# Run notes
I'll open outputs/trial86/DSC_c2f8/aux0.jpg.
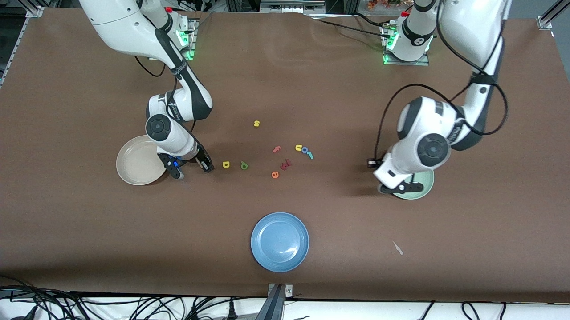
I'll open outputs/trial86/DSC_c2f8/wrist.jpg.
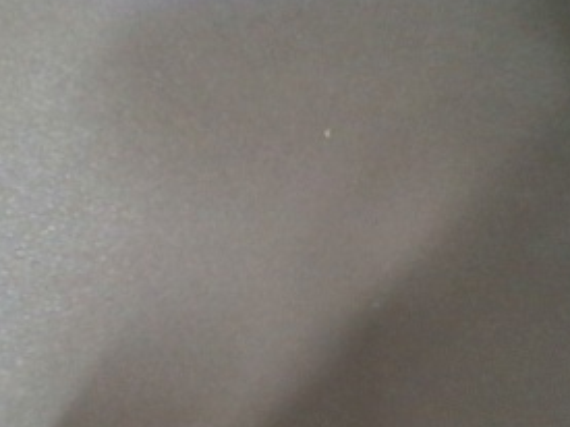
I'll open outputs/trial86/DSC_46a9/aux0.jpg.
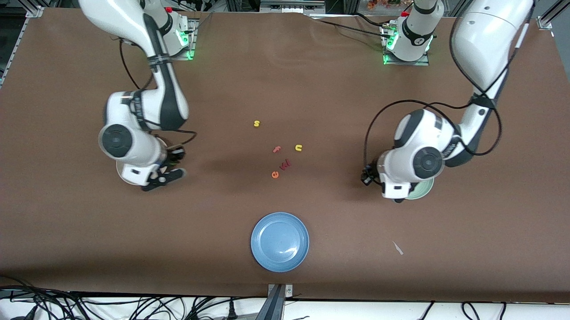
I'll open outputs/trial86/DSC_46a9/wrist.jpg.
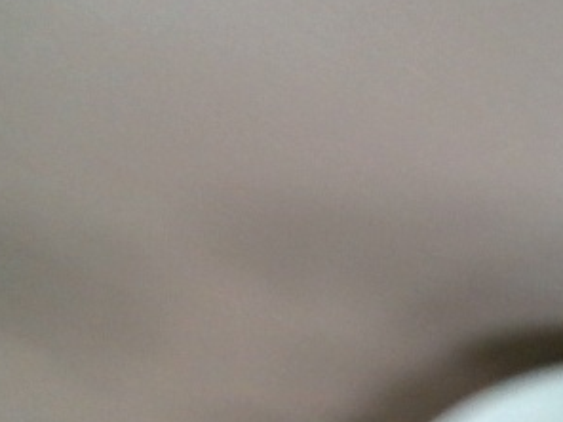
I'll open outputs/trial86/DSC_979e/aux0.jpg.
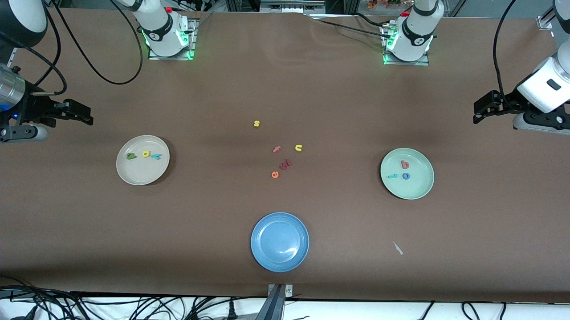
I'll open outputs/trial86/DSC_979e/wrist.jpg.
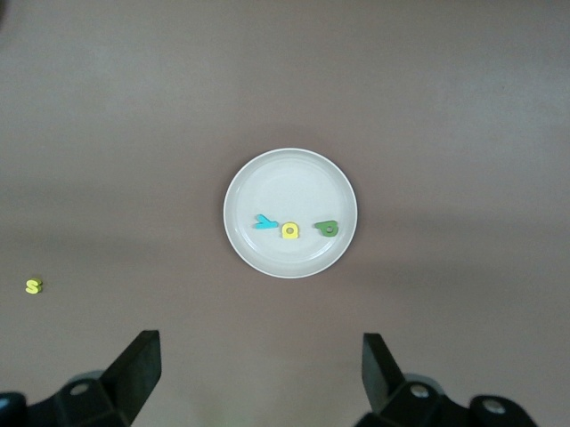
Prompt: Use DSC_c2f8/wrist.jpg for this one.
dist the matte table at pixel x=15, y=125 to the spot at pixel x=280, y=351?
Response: 2.4 inches

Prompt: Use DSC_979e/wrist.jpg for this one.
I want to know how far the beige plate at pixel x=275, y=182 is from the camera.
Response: 20.4 inches

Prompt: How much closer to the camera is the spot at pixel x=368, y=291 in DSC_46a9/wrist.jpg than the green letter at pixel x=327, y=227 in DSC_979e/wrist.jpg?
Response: 10.5 inches

